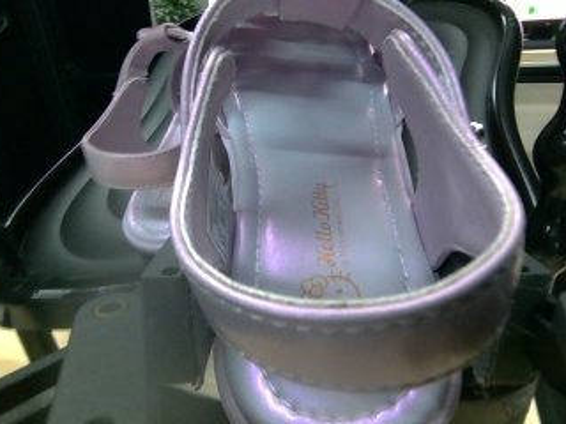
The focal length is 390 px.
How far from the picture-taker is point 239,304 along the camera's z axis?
59 millimetres

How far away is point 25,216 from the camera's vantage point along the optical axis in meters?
0.221

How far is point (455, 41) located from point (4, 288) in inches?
11.79

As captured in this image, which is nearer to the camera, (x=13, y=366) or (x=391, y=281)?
(x=391, y=281)

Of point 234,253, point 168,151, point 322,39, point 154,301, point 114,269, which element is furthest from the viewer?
point 114,269

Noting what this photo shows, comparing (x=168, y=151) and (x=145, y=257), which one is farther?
(x=145, y=257)

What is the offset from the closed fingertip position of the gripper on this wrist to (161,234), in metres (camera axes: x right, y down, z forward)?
(-0.067, 0.004, 0.068)

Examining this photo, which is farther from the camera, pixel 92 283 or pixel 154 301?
pixel 92 283

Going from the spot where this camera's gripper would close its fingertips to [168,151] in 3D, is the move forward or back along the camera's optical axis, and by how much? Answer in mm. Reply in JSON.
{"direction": "forward", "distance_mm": 43}

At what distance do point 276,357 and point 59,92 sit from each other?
1578mm

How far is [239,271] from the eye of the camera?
0.096 m

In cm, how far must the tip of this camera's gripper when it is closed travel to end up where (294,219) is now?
1.3

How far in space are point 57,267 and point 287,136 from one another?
139mm

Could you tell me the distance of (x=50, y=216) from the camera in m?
0.225

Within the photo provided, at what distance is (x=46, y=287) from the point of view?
0.174 metres

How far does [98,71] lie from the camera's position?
136.1 cm

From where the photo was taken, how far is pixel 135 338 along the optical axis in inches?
2.33

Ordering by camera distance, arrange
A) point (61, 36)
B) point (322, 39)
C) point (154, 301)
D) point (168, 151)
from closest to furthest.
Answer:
point (154, 301) → point (322, 39) → point (168, 151) → point (61, 36)

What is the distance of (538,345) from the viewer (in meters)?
0.069

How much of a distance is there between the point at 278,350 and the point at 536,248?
9.4cm

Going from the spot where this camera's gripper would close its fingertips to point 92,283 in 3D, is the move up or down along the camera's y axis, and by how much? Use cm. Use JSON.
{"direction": "down", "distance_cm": 2.5}

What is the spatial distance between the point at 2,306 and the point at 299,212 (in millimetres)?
155

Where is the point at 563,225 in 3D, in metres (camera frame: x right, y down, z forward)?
(0.081, 0.004, 0.109)

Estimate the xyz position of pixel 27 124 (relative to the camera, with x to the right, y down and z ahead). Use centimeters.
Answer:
(-95.4, -32.7, 144.6)

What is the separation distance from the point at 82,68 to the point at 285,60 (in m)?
1.507

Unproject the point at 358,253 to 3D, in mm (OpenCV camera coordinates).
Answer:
(19, 10, 95)

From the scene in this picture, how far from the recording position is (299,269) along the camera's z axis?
0.095 m
